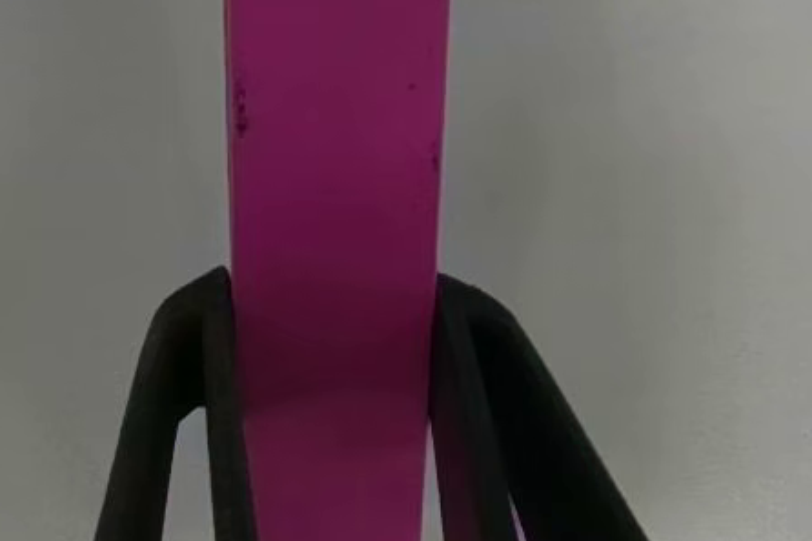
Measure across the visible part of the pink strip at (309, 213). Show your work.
True size ≈ 1.9 cm
Edges: (230, 213), (437, 213)
Size in the image = 437 − 230 = 207 px
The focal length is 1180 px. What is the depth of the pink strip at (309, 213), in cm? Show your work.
Distance = focal length × true size ÷ size in the image = 1180 × 1.9 ÷ 207 = 10.8 cm
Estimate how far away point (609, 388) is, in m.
0.153
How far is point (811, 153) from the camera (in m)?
0.147
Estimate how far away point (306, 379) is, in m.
0.116
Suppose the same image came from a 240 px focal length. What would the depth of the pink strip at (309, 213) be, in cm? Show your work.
Distance = focal length × true size ÷ size in the image = 240 × 1.9 ÷ 207 = 2.2 cm
